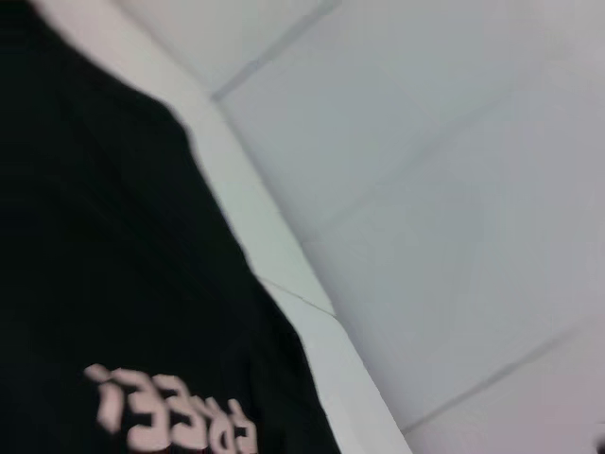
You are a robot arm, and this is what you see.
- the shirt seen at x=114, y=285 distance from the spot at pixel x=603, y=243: 28.4 inches
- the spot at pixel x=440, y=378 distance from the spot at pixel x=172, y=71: 26.7 inches
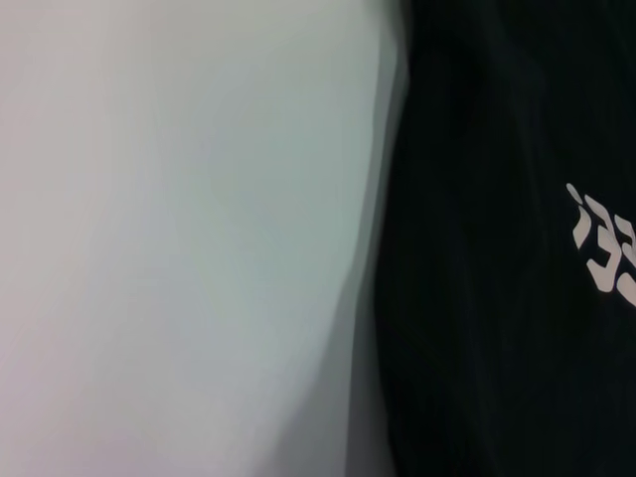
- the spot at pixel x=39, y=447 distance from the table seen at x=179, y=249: 2.2 inches
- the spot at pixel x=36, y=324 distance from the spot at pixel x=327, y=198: 3.9 inches
